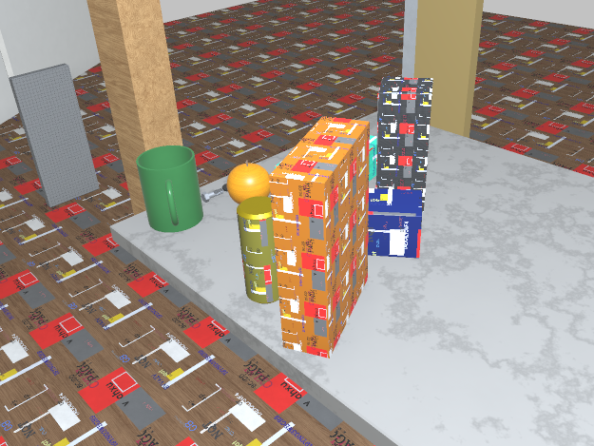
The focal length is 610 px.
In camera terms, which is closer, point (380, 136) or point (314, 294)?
point (314, 294)

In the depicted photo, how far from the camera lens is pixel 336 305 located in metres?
0.70

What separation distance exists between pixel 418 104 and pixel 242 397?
117.1 cm

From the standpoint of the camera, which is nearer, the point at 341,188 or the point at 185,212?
the point at 341,188

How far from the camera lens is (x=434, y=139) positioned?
3.931ft

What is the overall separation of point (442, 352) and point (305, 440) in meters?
1.04

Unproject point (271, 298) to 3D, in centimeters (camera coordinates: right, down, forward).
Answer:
(-3.3, 9.6, 78.6)

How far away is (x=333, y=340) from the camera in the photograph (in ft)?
2.31

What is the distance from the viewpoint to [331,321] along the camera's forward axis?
68.5cm

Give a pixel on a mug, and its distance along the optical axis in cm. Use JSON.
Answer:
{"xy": [170, 188], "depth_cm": 88.8}

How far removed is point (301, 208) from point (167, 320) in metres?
1.58

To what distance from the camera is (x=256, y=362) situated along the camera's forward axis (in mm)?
1894

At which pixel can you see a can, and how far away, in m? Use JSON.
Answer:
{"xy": [258, 249], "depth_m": 0.745}

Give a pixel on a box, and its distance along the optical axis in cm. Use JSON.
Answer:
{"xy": [403, 133], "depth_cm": 90.7}

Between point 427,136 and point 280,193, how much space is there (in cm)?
37.1

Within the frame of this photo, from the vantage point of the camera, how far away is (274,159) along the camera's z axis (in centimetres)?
115.8

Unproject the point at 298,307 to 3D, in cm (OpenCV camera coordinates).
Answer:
(0.2, 9.4, 68.0)

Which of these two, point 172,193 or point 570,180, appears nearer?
point 172,193

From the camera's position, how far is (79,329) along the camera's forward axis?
6.786 ft

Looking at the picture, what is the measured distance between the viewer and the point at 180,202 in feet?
3.05
